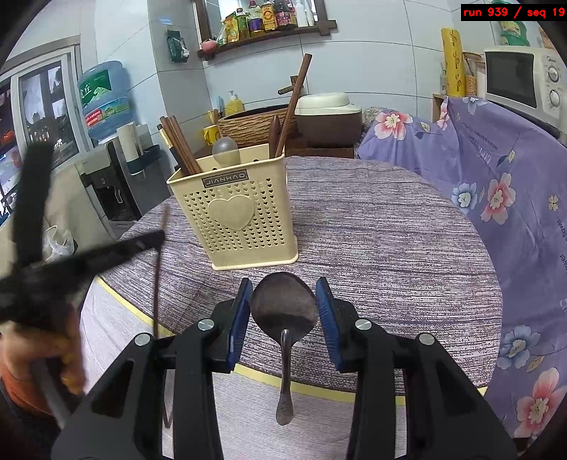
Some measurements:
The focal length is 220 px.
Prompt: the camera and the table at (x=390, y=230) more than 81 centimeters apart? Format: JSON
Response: {"estimate": false}

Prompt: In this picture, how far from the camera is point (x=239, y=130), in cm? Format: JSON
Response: {"estimate_cm": 78.5}

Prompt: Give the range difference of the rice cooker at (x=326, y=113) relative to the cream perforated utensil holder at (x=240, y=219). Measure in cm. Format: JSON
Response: {"estimate_cm": 35.5}

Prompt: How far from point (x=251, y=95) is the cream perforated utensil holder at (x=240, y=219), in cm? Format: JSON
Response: {"estimate_cm": 109.5}

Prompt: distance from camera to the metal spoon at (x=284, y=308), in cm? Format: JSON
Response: {"estimate_cm": 10.1}

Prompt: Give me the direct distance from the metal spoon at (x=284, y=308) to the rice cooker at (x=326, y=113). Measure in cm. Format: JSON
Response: {"estimate_cm": 66.7}

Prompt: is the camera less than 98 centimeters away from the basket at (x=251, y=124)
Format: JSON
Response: {"estimate": true}

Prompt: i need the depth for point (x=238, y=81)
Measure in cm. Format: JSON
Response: {"estimate_cm": 101.6}

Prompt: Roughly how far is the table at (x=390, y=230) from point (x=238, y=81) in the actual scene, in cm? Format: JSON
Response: {"estimate_cm": 116.9}

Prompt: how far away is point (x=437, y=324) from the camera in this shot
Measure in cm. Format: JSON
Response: {"estimate_cm": 18.3}

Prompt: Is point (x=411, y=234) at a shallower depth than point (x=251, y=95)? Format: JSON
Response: {"estimate": true}

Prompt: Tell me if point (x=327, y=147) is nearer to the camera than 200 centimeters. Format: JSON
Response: {"estimate": true}

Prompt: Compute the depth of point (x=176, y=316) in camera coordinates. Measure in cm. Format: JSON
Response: {"estimate_cm": 25.5}

